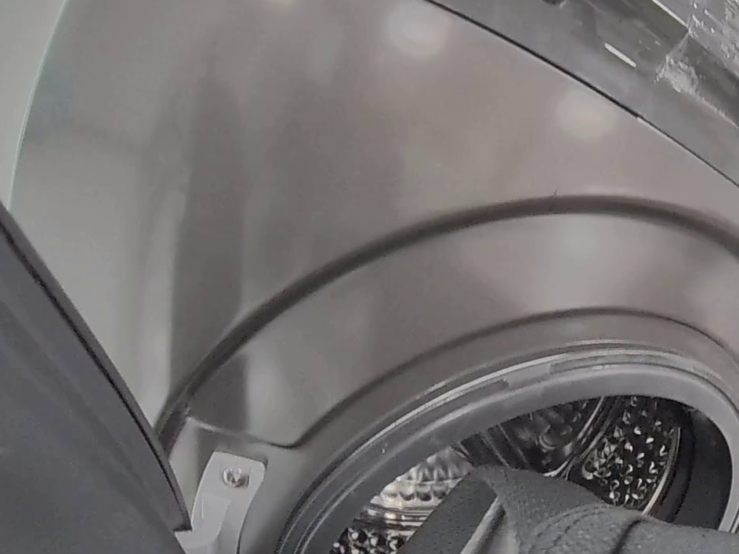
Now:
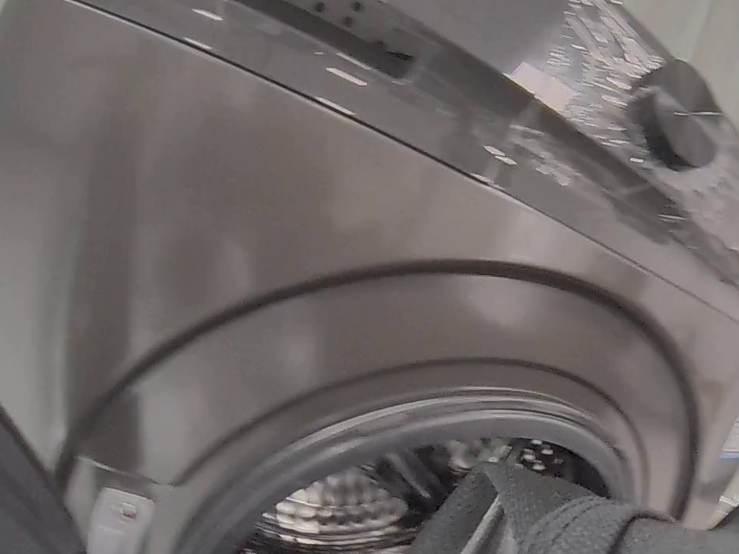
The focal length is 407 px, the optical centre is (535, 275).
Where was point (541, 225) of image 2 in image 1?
[683, 162]
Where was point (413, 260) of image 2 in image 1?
[557, 198]
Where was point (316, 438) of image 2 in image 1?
[441, 397]
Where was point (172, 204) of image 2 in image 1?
[295, 130]
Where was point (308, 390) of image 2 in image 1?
[436, 343]
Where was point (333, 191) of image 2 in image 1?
[476, 118]
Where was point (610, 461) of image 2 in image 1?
[735, 427]
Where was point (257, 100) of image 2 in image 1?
[394, 19]
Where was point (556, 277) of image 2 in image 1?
[692, 219]
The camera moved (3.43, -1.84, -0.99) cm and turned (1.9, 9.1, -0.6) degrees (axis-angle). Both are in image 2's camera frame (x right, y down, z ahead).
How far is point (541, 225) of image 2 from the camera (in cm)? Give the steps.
Match in image 1: (683, 162)
Lens distortion: too large to triangulate
Estimated depth ≈ 18.6 cm
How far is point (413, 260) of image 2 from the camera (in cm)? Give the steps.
Match in image 1: (557, 198)
Lens distortion: small
Corrected for the turn = (557, 198) rotated by (-1.9, -9.1, 0.6) degrees = (493, 212)
Shift in x = 493 − 413 = 80 px
Pixels from centre = 493 − 535 = -42 px
Depth = (focal length × move right − pixels from centre × move ahead) ÷ shift = (407 × 3.43 − (-42) × (-0.99)) ÷ 80 = (1396.01 − 41.58) ÷ 80 = 1354.43 ÷ 80 = 16.9 cm
